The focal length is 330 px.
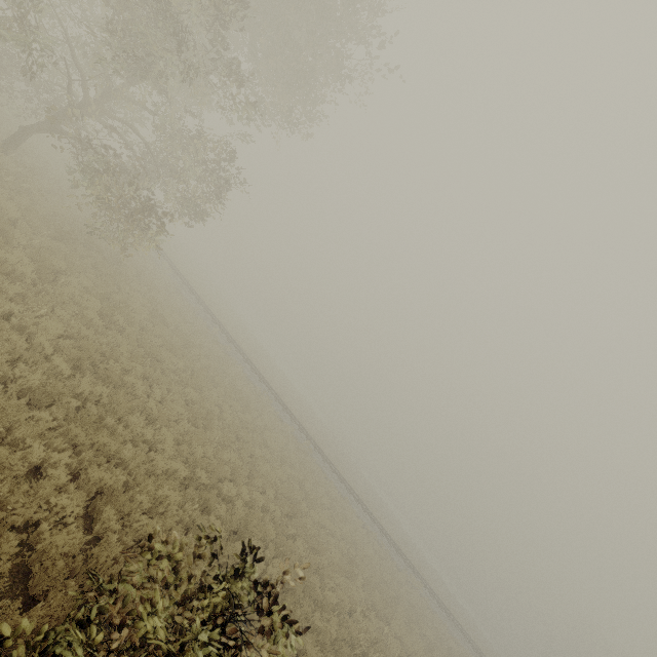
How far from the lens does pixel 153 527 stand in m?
7.09

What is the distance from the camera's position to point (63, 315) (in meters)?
9.45

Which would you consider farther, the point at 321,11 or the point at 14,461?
the point at 321,11

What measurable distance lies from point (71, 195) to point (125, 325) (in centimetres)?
659

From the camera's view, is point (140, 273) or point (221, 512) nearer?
point (221, 512)

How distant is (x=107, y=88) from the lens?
14953 millimetres

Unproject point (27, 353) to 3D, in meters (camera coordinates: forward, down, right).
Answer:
(7.12, 0.55, -6.53)

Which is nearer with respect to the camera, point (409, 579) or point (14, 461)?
point (14, 461)

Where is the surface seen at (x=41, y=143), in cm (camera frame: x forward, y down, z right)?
(2159, -1218, -1886)

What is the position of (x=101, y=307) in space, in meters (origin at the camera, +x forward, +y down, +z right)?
(11.50, -0.74, -7.96)

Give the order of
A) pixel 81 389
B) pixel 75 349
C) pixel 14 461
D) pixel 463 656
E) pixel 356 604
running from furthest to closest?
pixel 463 656 > pixel 356 604 > pixel 75 349 > pixel 81 389 > pixel 14 461

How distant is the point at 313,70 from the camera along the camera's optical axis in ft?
51.8

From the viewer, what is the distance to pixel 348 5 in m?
13.6

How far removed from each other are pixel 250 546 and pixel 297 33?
20070mm

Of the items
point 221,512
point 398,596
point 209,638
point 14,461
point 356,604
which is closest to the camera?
point 209,638

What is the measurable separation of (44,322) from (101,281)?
6185mm

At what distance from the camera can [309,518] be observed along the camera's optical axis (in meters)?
15.4

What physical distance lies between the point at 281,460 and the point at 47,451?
1373 cm

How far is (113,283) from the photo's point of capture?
14.2 m

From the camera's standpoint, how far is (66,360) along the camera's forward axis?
8.12 meters

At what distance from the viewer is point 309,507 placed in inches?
681
